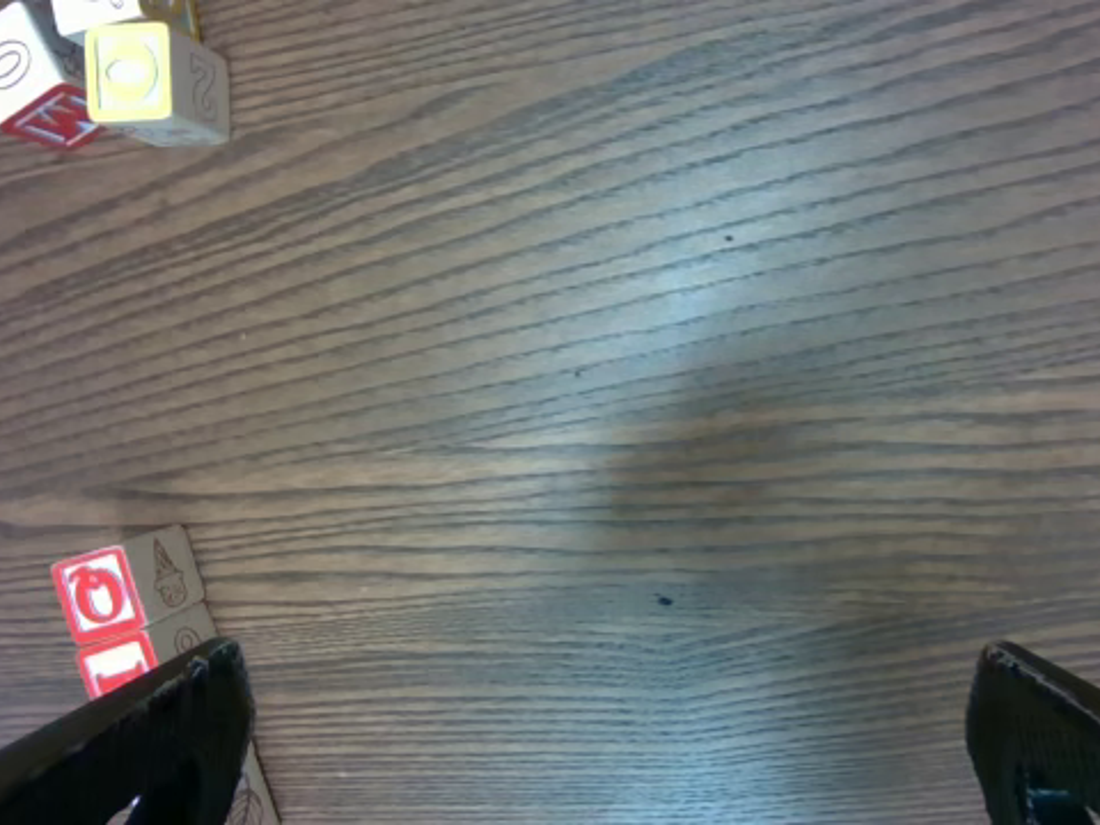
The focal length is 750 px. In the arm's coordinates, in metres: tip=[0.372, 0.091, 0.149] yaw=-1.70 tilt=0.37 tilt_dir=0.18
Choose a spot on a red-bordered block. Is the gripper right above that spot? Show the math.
Red-bordered block: at (90, 576)
Spot straight below the gripper: (663, 478)
Gap right in the picture ≈ -0.192 m
Gap up in the picture ≈ -0.034 m
Picture right, in the arm's axes = (cos(yaw), sin(yaw)) = (cos(-1.70), sin(-1.70)) = (-0.129, -0.992)
Picture up, in the arm's axes = (-sin(yaw), cos(yaw)) = (0.992, -0.129)
Move = gap right * picture right + gap up * picture up = -0.192 * (-0.129, -0.992) + (-0.034) * (0.992, -0.129) = (-0.009, 0.195) m
Target = tip + move = (0.372, 0.091) + (-0.009, 0.195) = (0.363, 0.286) m
Distance to move = sqrt((-0.009)^2 + 0.195^2) = 0.195 m
Lined up (within 0.02 m)? 0.195 >= 0.02, so no
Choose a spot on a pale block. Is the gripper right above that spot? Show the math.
Pale block: at (156, 76)
Spot straight below the gripper: (663, 478)
Gap right in the picture ≈ -0.159 m
Gap up in the picture ≈ 0.129 m
Picture right, in the arm's axes = (cos(yaw), sin(yaw)) = (cos(-1.70), sin(-1.70)) = (-0.129, -0.992)
Picture up, in the arm's axes = (-sin(yaw), cos(yaw)) = (0.992, -0.129)
Move = gap right * picture right + gap up * picture up = -0.159 * (-0.129, -0.992) + 0.129 * (0.992, -0.129) = (0.148, 0.141) m
Target = tip + move = (0.372, 0.091) + (0.148, 0.141) = (0.520, 0.232) m
Distance to move = sqrt(0.148^2 + 0.141^2) = 0.204 m
Lined up (within 0.02 m)? 0.204 >= 0.02, so no
